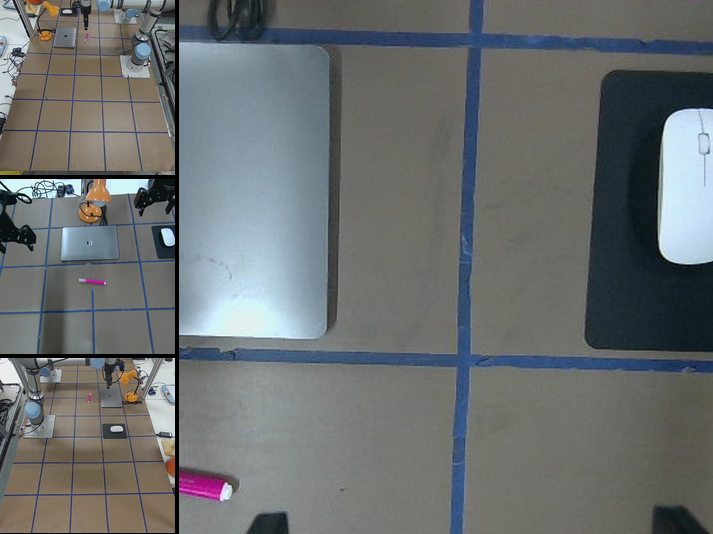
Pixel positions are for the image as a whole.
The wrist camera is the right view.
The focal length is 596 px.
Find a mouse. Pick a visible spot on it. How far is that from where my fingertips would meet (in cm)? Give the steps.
Where the fingertips would meet: pixel (467, 524), depth ~ 16.0 cm
Mouse: pixel (702, 188), depth ~ 42.0 cm
Forward = object depth - fingertip depth = 42.0 - 16.0 = 26.0 cm
Right of the fingertips ~ 18.5 cm
Down from the fingertips ~ -14.4 cm
Distance = sqrt(forward**2 + right**2 + down**2) = sqrt(26.0**2 + 18.5**2 + (-14.4)**2) = 35.0 cm
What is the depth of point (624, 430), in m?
0.470
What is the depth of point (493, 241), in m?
0.447
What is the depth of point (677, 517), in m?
0.136
